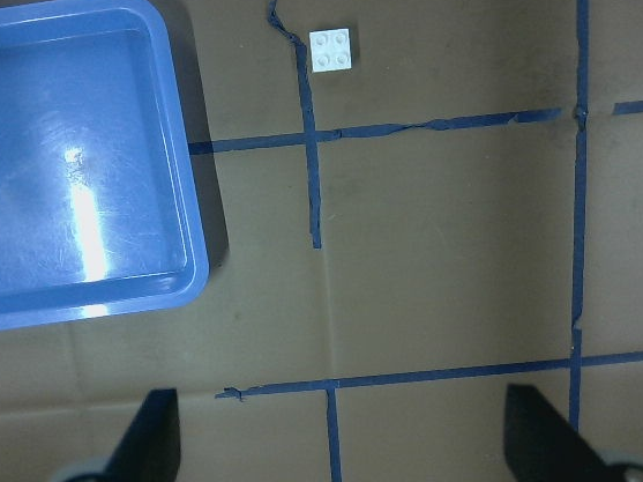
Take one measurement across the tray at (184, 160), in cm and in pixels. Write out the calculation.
Real span ≈ 26.6 cm
Edge pixels: (27, 4), (70, 321)
Span in the image = √((70 − 27)² + (321 − 4)²) = 320 px
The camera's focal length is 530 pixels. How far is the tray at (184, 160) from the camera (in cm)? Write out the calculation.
Distance from the camera = focal length × real span / span in the image = 530 × 26.6 / 320 = 44.1 cm
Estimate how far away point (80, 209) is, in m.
0.480
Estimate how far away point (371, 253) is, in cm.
49.2
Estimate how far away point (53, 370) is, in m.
0.514
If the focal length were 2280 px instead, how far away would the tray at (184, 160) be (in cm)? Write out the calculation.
Distance from the camera = focal length × real span / span in the image = 2280 × 26.6 / 320 = 189.5 cm
